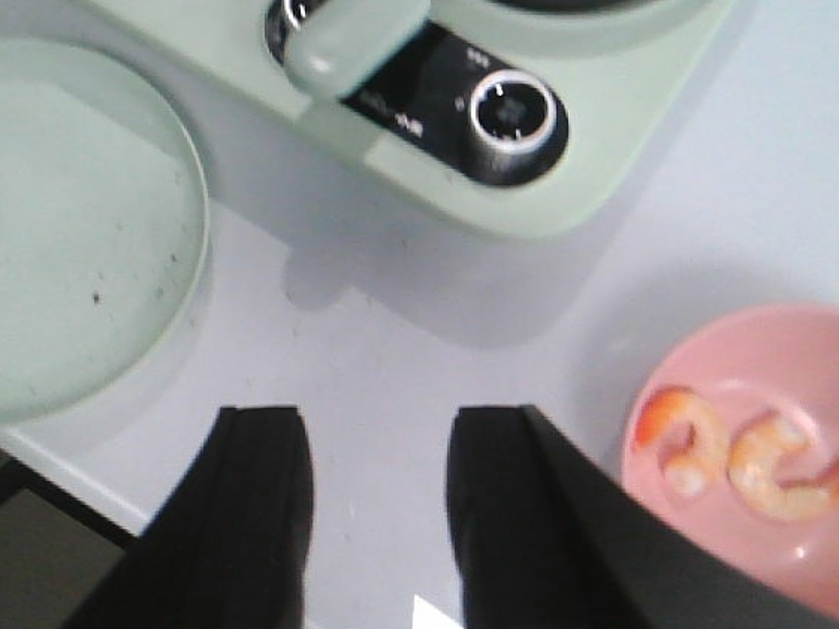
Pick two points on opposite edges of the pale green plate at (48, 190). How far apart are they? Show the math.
Physical span ≈ 17.1 cm
Edge pixels: (47, 42), (47, 413)
Span in pixels = 413 − 42 = 371 px
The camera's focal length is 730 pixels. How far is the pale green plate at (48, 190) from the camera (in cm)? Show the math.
Distance = focal length × physical span ÷ span in pixels = 730 × 17.1 ÷ 371 = 33.6 cm
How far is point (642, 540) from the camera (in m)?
0.08
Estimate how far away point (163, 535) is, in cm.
8.0
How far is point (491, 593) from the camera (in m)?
0.07
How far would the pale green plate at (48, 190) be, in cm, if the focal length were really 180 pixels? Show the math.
Distance = focal length × physical span ÷ span in pixels = 180 × 17.1 ÷ 371 = 8.3 cm
